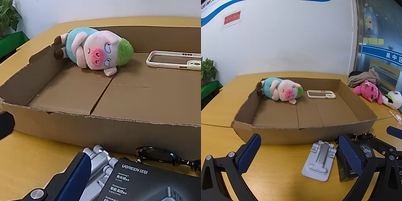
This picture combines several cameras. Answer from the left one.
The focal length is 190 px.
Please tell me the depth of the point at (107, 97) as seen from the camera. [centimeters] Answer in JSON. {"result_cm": 38.0}
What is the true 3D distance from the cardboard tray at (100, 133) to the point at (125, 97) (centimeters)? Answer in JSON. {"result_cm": 14.3}
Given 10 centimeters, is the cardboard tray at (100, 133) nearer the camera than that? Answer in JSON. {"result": false}
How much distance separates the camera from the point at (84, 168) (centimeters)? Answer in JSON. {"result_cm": 10.8}
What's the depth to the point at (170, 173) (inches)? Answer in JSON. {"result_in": 7.0}
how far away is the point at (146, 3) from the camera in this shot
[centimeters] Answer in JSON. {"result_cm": 86.7}
